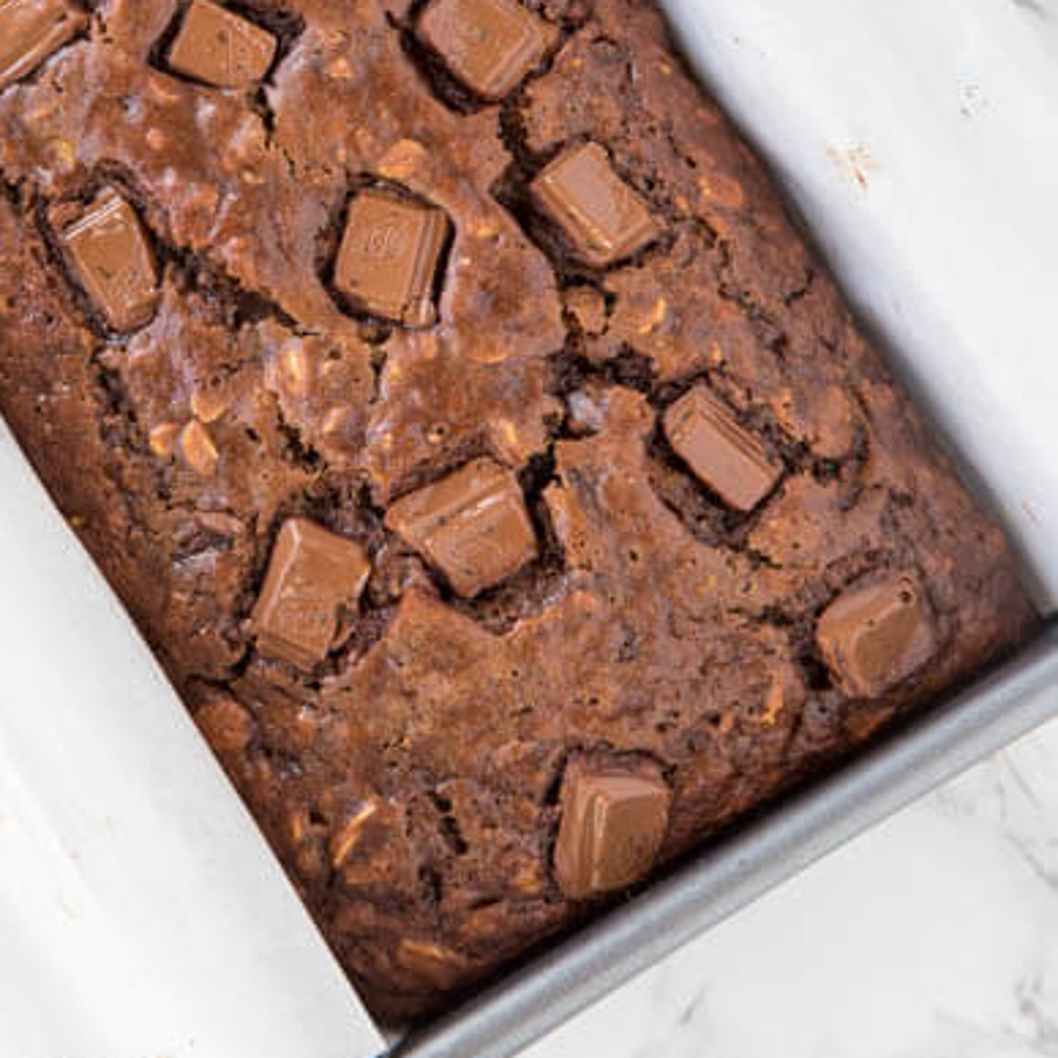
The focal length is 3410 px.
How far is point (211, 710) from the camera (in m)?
0.537
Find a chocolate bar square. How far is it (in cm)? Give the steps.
Position in the image: (309, 593)
Endpoints: (290, 663), (328, 527)
Span in the image = sqrt((328 - 290)**2 + (663 - 527)**2) = 141 px
Actual span ~ 2.2 cm
Depth = focal length * actual span / span in the image = 3410 * 2.2 / 141 = 53.2 cm
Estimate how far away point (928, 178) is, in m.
0.550
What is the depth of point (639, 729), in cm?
53.8
